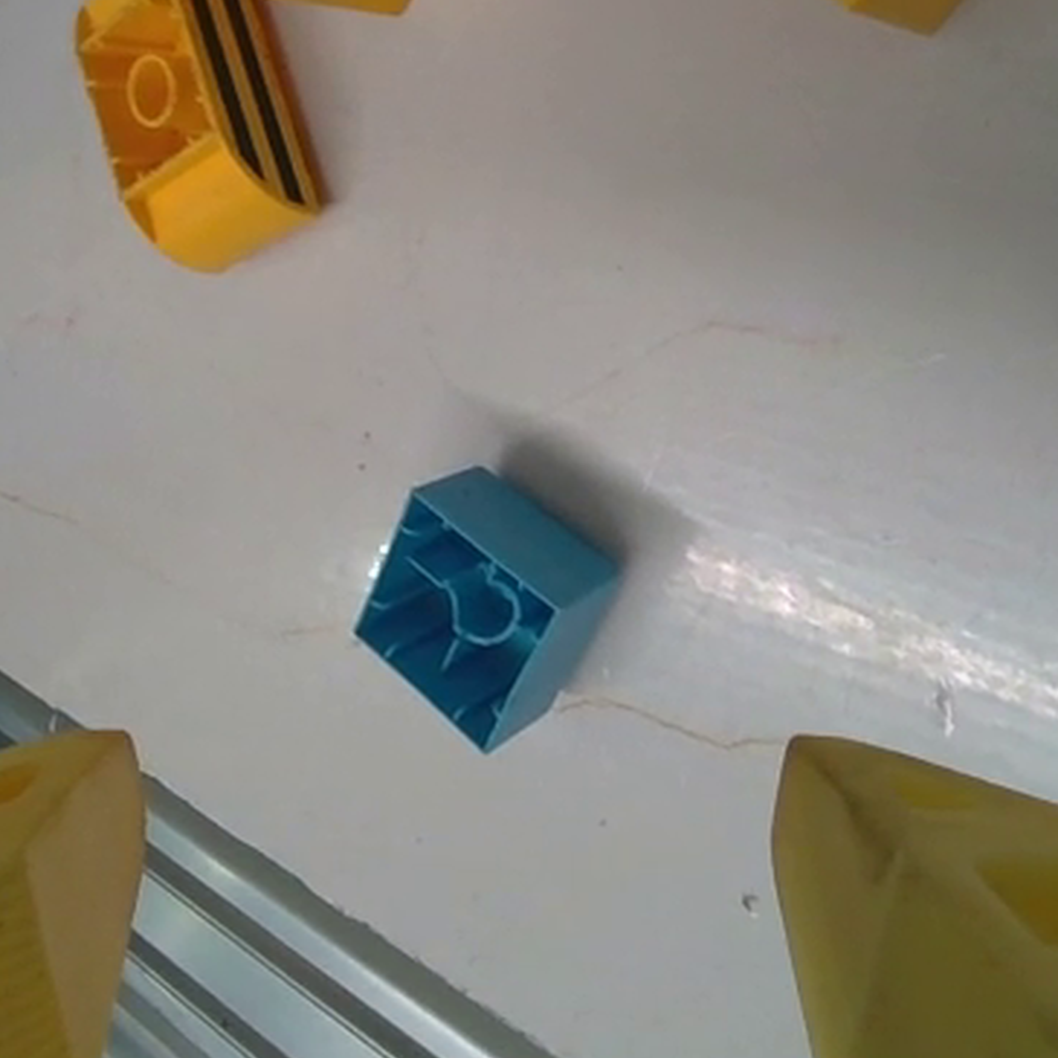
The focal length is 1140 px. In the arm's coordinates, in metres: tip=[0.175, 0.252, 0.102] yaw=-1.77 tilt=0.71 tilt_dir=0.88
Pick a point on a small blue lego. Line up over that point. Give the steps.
Small blue lego: pixel (485, 604)
Where the gripper would land: (835, 536)
Offset right in the image ~ -0.055 m
Offset up in the image ~ -0.019 m
Image right, in the arm's axes = (cos(yaw), sin(yaw)) = (cos(-1.77), sin(-1.77)) = (-0.198, -0.980)
Image up, in the arm's axes = (-sin(yaw), cos(yaw)) = (0.980, -0.198)
Move = offset right * image right + offset up * image up = -0.055 * (-0.198, -0.980) + (-0.019) * (0.980, -0.198) = (-0.008, 0.058) m
Target = tip + move = (0.175, 0.252) + (-0.008, 0.058) = (0.167, 0.310) m
Distance to move = sqrt((-0.008)**2 + 0.058**2) = 0.059 m
Lined up to begin with (within 0.02 m)? 0.059 >= 0.02, so no
